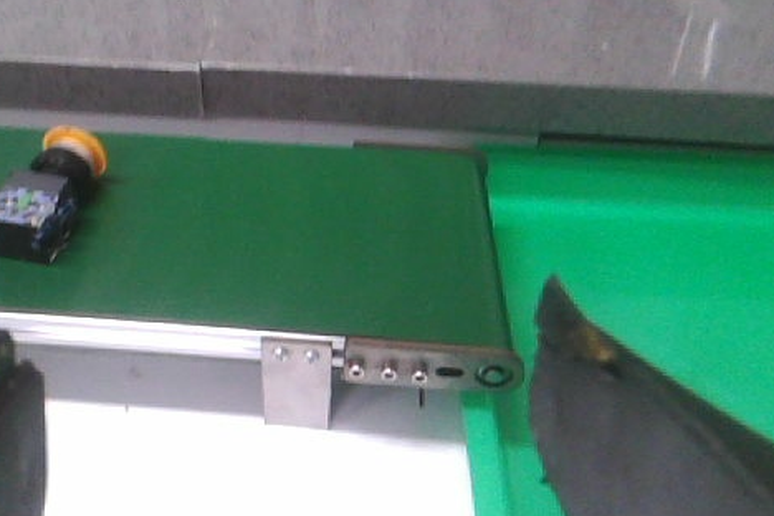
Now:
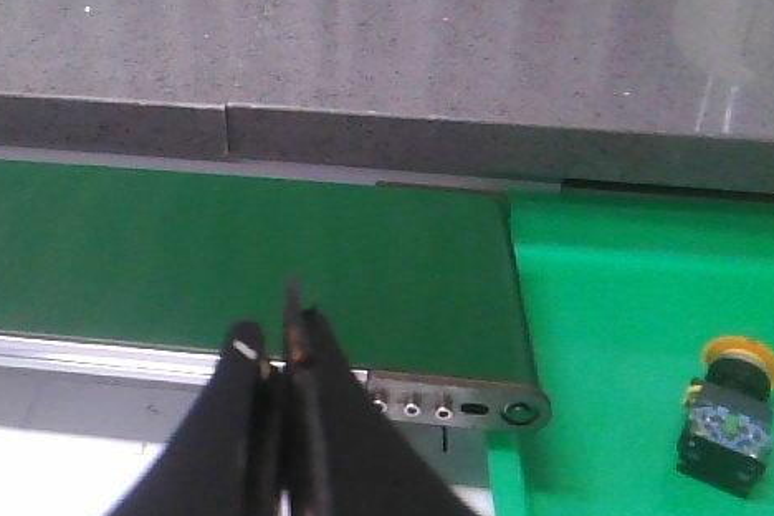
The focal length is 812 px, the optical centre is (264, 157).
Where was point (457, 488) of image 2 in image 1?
[432, 445]
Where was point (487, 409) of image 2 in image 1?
[462, 372]
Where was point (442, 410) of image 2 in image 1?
[418, 375]
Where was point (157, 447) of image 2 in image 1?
[140, 410]
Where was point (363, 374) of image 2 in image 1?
[340, 342]
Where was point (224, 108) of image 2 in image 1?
[198, 69]
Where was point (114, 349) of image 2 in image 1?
[95, 322]
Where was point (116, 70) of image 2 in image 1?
[88, 29]
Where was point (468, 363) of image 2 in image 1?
[444, 327]
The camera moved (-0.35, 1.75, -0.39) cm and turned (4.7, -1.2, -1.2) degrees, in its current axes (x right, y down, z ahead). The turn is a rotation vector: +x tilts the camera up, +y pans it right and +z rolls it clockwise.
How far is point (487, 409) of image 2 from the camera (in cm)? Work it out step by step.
Match in image 1: (462, 372)
Lens distortion: small
With the camera's turn undone = (462, 372) rotated by (-4.7, 1.2, 1.2) degrees = (480, 451)
Shift in y = 451 − 409 = 42 px
Pixels from centre = 451 − 157 = 294 px
Depth = (focal length × move down − pixels from centre × move ahead) ÷ shift = (812 × 1.75 − 294 × (-0.39)) ÷ 42 = (1421 − (-114.66)) ÷ 42 = 1535.66 ÷ 42 = 36.6 cm
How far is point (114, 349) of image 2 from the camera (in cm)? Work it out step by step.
Match in image 1: (95, 322)
Lens distortion: small
With the camera's turn undone = (95, 322) rotated by (-4.7, 1.2, 1.2) degrees = (105, 388)
Shift in y = 388 − 349 = 39 px
Pixels from centre = 388 − 157 = 231 px
Depth = (focal length × move down − pixels from centre × move ahead) ÷ shift = (812 × 1.75 − 231 × (-0.39)) ÷ 39 = (1421 − (-90.09)) ÷ 39 = 1511.09 ÷ 39 = 38.7 cm
